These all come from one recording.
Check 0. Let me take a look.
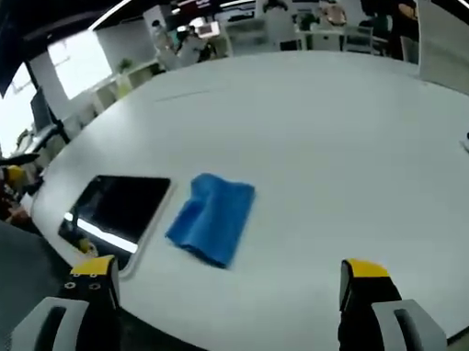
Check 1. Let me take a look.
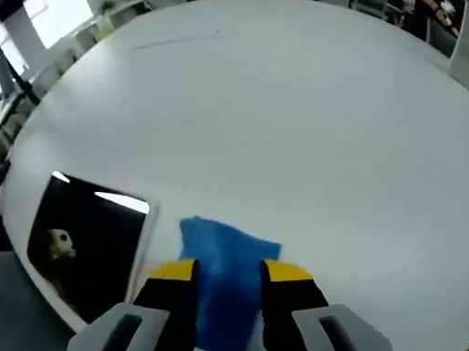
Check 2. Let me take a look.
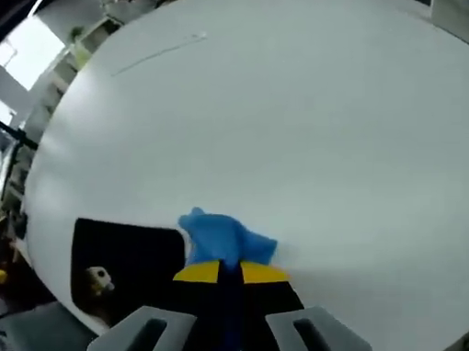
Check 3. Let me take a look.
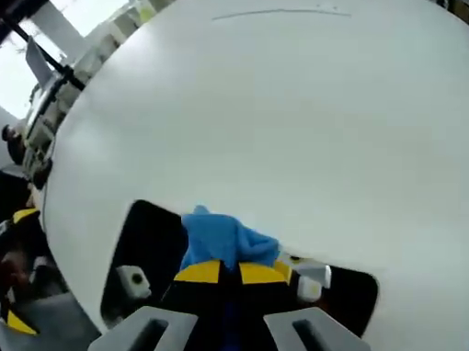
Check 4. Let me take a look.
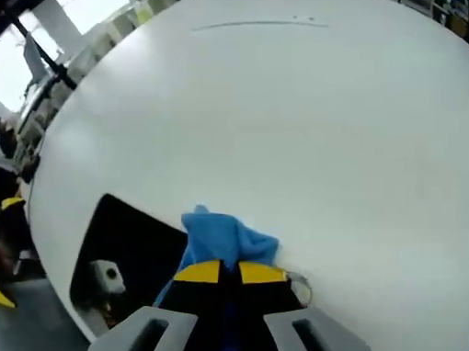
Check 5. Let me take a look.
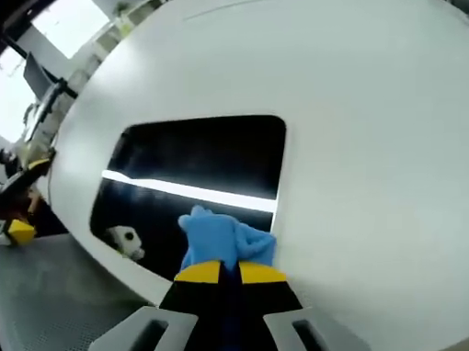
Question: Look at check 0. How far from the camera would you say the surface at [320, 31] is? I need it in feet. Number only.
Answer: 6.6

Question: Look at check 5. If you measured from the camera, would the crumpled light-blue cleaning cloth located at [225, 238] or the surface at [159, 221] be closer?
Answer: crumpled light-blue cleaning cloth located at [225, 238]

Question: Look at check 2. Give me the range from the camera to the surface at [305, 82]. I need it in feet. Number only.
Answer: 0.7

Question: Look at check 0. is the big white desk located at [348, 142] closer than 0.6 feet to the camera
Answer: No

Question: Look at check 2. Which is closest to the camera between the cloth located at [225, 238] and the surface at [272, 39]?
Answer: cloth located at [225, 238]

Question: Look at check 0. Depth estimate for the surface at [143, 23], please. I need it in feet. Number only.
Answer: 14.4

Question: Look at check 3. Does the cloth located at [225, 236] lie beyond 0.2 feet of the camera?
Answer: Yes

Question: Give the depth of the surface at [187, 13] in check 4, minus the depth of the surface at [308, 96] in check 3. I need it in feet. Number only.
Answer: 1.0

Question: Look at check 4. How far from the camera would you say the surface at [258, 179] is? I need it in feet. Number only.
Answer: 0.5

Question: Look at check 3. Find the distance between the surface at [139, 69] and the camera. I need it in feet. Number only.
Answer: 1.1

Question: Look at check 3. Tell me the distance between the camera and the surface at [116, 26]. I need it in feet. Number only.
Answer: 8.9

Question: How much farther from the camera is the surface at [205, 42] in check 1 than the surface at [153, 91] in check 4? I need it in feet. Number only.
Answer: 0.3

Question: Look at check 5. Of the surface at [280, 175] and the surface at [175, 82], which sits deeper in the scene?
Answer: surface at [175, 82]

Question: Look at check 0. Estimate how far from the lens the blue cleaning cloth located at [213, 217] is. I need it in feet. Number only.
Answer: 0.6

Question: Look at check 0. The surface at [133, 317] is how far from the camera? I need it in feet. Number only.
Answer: 0.5

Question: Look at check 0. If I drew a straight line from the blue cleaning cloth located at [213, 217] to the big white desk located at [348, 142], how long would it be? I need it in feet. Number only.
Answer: 0.8

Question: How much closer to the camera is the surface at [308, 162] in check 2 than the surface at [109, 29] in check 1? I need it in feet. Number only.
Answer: 6.9

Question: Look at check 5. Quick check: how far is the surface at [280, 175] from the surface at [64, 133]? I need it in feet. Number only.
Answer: 2.1

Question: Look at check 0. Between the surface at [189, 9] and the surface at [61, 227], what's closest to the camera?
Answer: surface at [61, 227]

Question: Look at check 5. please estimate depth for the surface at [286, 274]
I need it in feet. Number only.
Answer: 0.4

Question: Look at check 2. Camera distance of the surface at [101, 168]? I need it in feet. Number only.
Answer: 0.9

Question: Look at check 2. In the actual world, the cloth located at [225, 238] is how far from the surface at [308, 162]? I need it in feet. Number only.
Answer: 0.4

